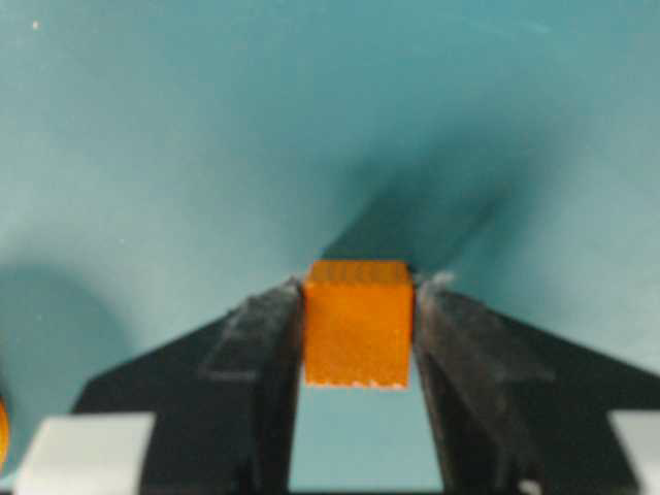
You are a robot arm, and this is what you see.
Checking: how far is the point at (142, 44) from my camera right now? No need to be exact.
0.14 m.
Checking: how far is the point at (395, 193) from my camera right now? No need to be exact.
0.14 m.
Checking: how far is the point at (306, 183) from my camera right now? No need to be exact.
0.14 m.
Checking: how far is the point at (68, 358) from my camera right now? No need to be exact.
0.17 m.
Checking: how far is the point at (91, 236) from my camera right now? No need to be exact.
0.16 m.
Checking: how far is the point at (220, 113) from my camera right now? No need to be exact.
0.14 m.
